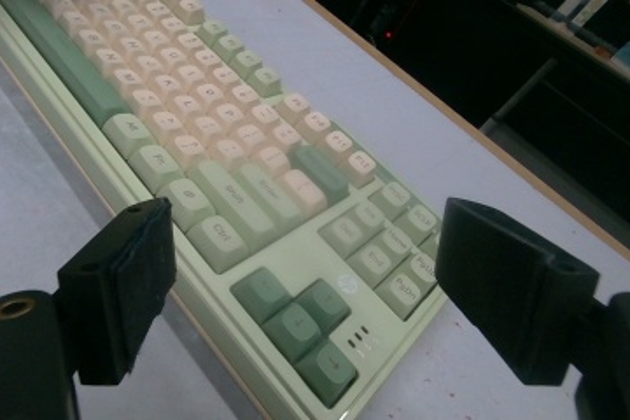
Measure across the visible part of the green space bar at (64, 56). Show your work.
Actual span ≈ 1.7 cm
Edge pixels: (51, 67), (76, 47)
Span in the image = sqrt((76 - 51)^2 + (67 - 47)^2) = 32 px
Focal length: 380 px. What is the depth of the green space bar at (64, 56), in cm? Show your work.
Depth = focal length * actual span / span in the image = 380 * 1.7 / 32 = 20.2 cm
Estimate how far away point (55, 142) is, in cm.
19.3
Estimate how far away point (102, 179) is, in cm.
17.2
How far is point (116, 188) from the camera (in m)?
0.167
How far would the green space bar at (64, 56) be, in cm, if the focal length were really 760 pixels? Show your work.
Depth = focal length * actual span / span in the image = 760 * 1.7 / 32 = 40.4 cm
